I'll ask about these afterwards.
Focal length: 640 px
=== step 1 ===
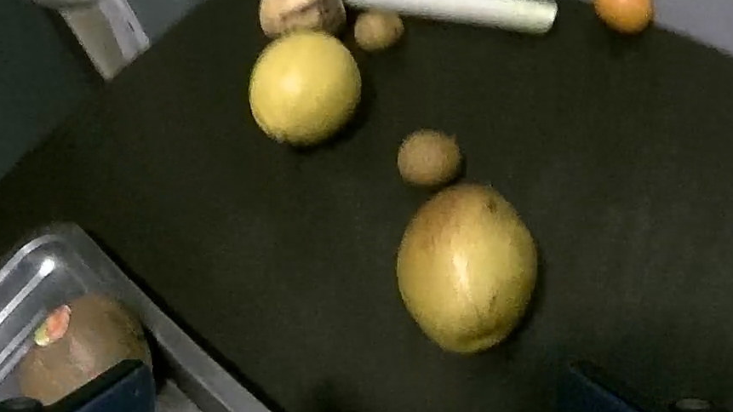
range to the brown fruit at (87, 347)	24.3 cm
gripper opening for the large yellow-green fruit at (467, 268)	5.6 cm
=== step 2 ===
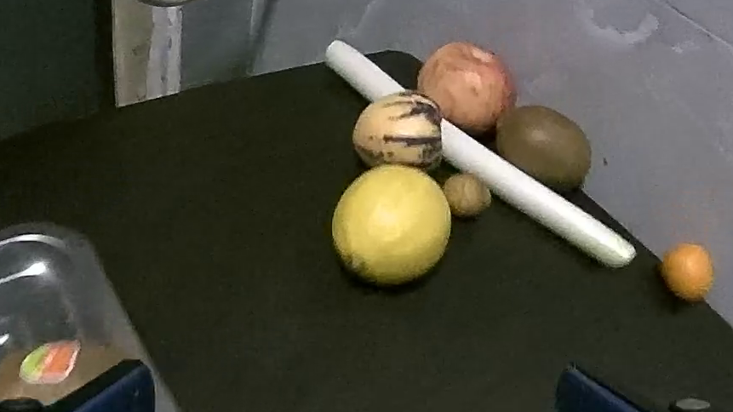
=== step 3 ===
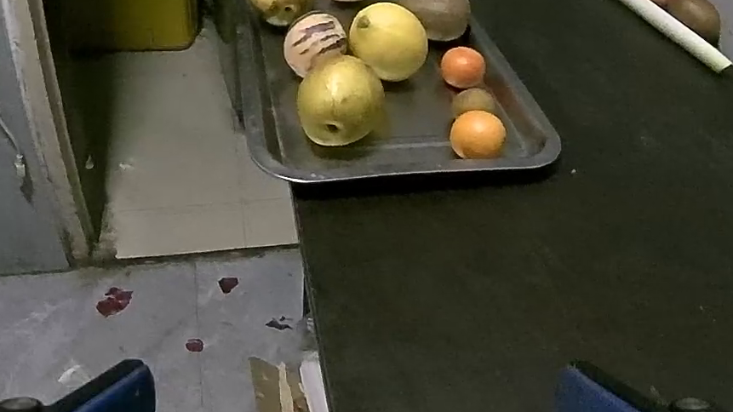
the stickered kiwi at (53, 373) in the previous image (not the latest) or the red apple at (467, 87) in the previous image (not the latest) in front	The stickered kiwi
